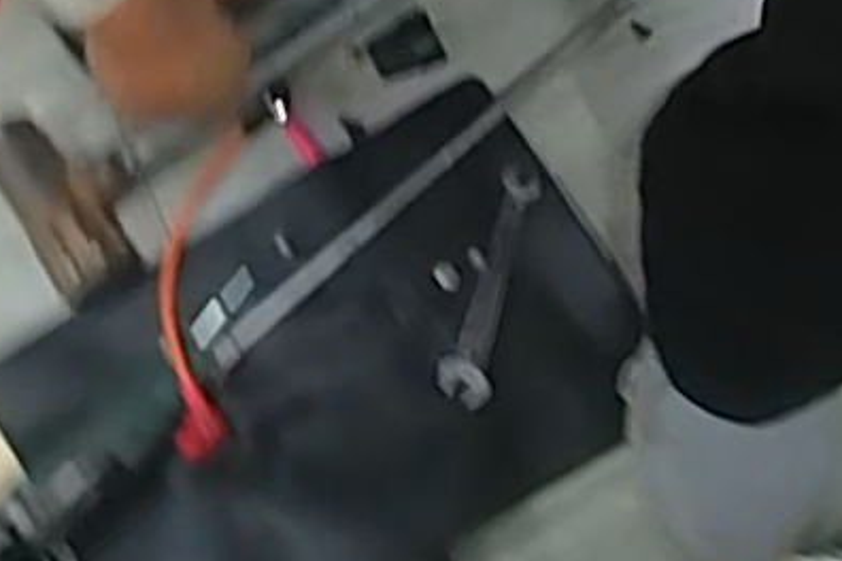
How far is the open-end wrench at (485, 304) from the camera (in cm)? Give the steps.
Edges: (516, 166), (458, 405)
Actual size across the line of sight ~ 12.1 cm
Apparent size = sqrt((516 - 458)**2 + (405 - 166)**2) = 246 px
Focal length ~ 1240 px
Distance = focal length * actual size / apparent size = 1240 * 12.1 / 246 = 61.0 cm
